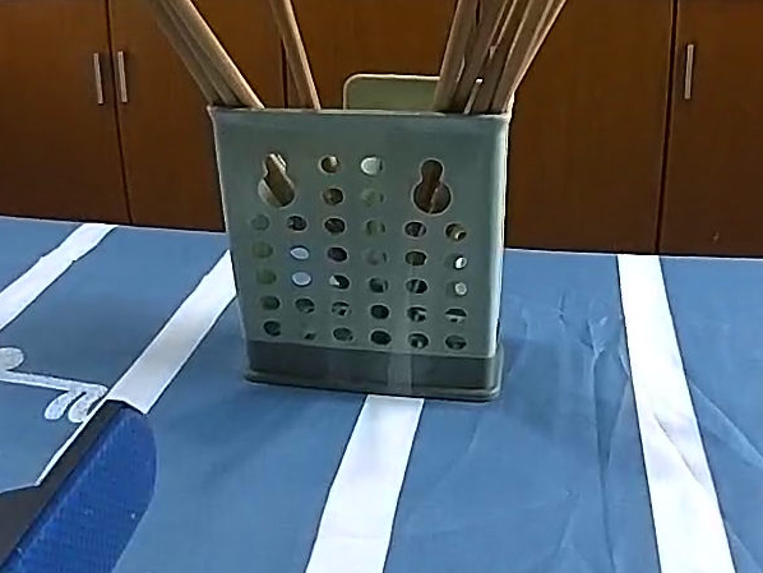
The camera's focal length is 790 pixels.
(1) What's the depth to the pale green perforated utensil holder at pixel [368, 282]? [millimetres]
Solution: 358 mm
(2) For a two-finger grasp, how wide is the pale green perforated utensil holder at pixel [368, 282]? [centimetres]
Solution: 12.8 cm
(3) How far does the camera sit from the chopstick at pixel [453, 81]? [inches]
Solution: 12.5 in
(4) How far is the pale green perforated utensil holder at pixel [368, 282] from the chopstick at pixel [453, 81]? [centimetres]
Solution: 10.4 cm
